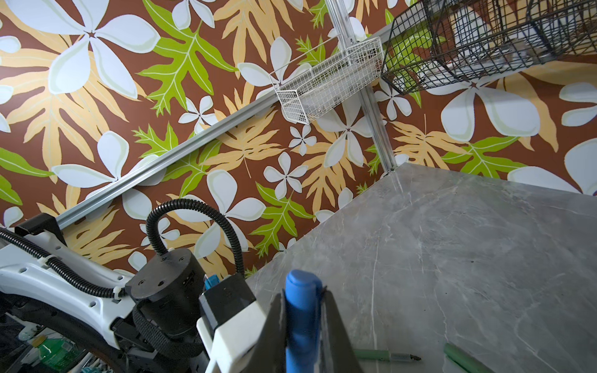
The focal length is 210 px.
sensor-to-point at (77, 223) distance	53.2 cm.
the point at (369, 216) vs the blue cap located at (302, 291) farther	The point at (369, 216).
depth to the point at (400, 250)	46.6 cm.
